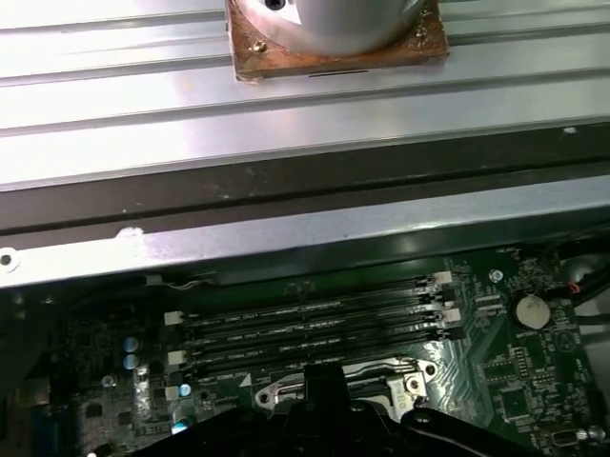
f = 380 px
Q1. Depth estimate for the coin battery at <531, 309>, please. A rough figure will do.
A1. 9 in

Q2. What's the difference between how far the point at <179, 86> is and how far the point at <498, 416> is from the camera? A rough figure will do.
A2. 2 in

Q3. How far is the point at <217, 247> from the point at <498, 416>? A rough figure will do.
A3. 8 in

Q4. need distance the point at <179, 86> to the coin battery at <531, 309>
A rough figure will do.
A4. 11 in

Q5. Depth to the point at <224, 409>, please. A rough figure will do.
A5. 8 in

Q6. Can you measure the point at <86, 69> to the point at <135, 361>? A rough figure will do.
A6. 8 in

Q7. What's the camera's distance to the point at <86, 69>? A rough figure will do.
A7. 10 in

